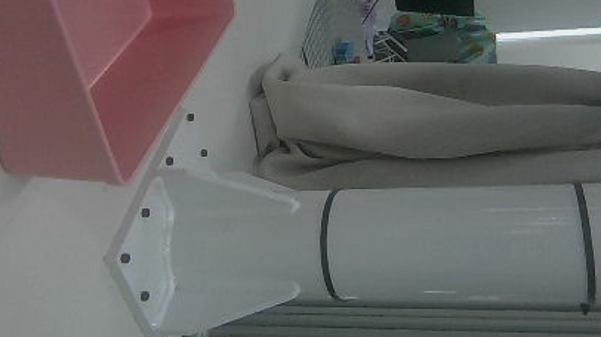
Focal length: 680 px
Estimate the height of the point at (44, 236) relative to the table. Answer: 0 millimeters
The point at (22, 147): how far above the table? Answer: 26 millimeters
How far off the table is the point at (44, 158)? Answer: 42 millimeters
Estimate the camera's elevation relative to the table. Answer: 356 millimeters
